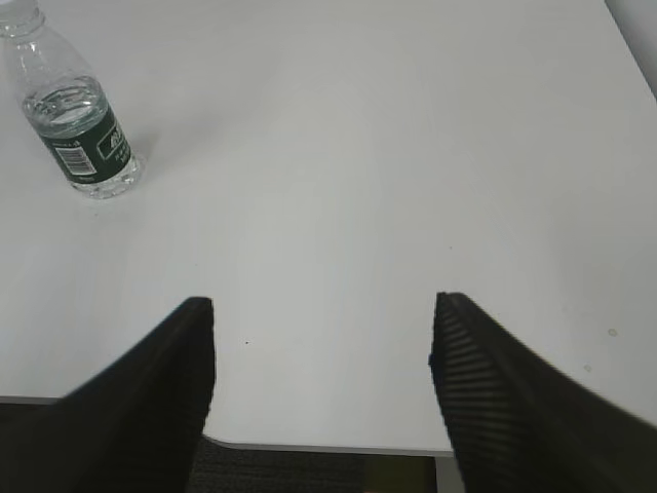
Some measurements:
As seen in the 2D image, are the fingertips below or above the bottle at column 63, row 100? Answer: below
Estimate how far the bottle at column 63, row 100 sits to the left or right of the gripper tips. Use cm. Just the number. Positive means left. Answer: 18.9
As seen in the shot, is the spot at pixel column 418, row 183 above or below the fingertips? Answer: above
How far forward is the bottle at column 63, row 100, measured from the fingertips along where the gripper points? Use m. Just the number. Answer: 0.287
